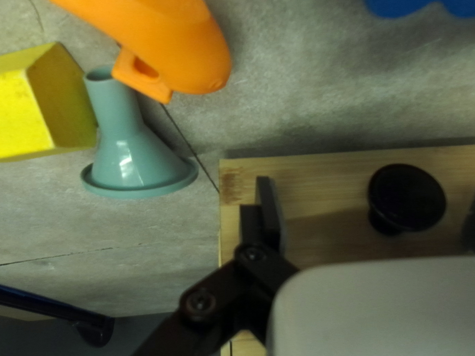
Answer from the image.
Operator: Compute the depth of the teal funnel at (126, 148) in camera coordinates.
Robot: 14.4 cm
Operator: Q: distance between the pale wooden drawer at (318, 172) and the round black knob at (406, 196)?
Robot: 4.1 cm
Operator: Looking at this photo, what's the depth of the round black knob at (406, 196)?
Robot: 15.3 cm
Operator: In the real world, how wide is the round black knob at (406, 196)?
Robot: 3.4 cm
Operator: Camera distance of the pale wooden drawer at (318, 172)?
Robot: 17.7 cm
